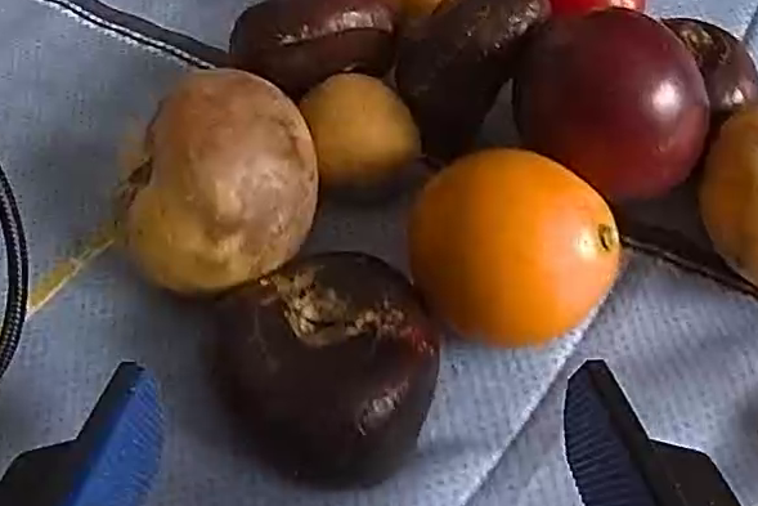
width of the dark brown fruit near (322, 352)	3.9 cm
